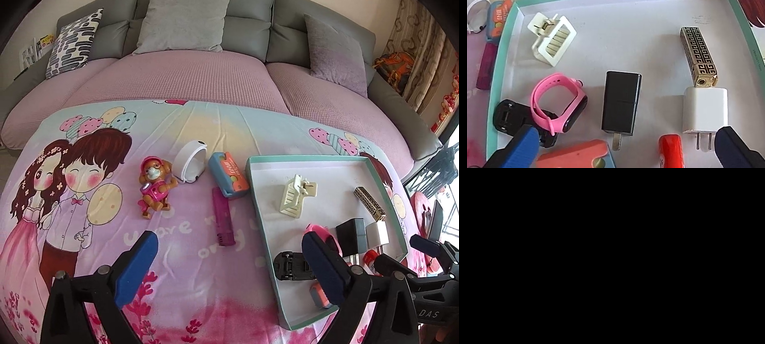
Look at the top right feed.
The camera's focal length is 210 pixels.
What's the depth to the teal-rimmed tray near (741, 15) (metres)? 0.230 metres
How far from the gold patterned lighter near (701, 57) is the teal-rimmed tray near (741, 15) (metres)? 0.097 metres
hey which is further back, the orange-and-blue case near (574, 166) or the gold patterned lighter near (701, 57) The gold patterned lighter
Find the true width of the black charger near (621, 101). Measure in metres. 0.027 metres
